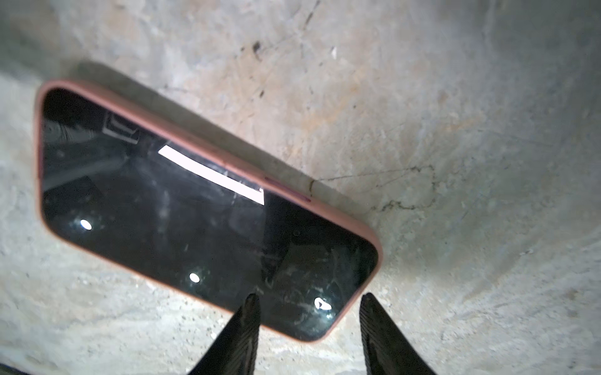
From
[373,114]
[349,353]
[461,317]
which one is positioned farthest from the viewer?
[461,317]

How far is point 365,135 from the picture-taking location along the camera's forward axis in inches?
3.40

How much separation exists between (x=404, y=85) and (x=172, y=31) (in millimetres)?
88

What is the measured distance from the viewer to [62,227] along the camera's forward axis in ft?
0.321

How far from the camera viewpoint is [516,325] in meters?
0.116

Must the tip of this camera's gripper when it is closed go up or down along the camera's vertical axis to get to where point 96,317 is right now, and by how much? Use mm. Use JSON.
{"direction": "down", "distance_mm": 29}

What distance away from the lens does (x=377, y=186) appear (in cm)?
9.4

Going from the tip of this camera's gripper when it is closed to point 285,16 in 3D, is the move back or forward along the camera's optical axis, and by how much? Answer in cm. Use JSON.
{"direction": "back", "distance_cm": 2.0}

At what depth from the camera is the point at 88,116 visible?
0.258 ft

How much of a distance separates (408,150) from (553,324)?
0.127 m

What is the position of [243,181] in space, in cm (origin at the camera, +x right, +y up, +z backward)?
(-2.6, 0.1, -8.6)

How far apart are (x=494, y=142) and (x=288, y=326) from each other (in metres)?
0.124

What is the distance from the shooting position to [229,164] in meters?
0.085

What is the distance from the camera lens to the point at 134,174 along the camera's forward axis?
3.40 inches

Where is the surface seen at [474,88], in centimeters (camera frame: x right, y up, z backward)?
(6.1, 3.3, -7.8)

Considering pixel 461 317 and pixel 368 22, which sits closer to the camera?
pixel 368 22

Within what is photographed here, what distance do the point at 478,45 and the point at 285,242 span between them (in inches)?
3.96

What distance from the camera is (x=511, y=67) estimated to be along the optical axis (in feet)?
0.247

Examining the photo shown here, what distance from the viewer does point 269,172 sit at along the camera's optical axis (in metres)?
0.094

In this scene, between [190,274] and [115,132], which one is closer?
[115,132]

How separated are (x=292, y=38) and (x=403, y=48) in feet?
0.131

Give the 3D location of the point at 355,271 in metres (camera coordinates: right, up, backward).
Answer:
(0.022, -0.038, -0.098)

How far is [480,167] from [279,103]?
8.6 centimetres

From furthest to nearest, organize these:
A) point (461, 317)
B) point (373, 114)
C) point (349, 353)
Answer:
point (461, 317) > point (373, 114) > point (349, 353)

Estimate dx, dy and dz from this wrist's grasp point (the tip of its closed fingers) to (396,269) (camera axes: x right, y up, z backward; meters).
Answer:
(0.045, 0.010, -0.013)

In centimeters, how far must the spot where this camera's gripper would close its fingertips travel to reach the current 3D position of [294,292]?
1.1

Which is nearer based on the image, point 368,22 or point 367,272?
point 368,22
